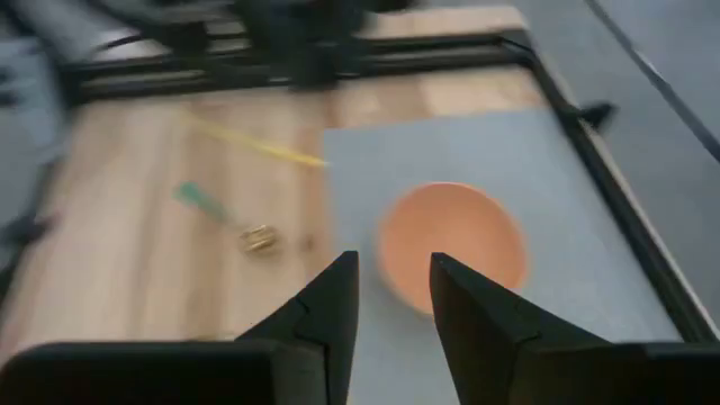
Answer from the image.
Question: How far is the surface at (308, 235) from me, looking through this camera? I need it in cm. No need to be exact. Say it as you would aloud.
Answer: Forty-five centimetres.

Question: Please compute the straight-line distance between the surface at (375, 222) and the surface at (676, 33). I need it in cm. No need to be exact. Say it as you would aloud.
Answer: Two hundred sixty-eight centimetres.

Question: Check the photo: how much farther is the surface at (676, 33) than the surface at (493, 60)? I need it in cm. No need to be exact. Say it as you would aloud.
Answer: One hundred fifty-one centimetres.

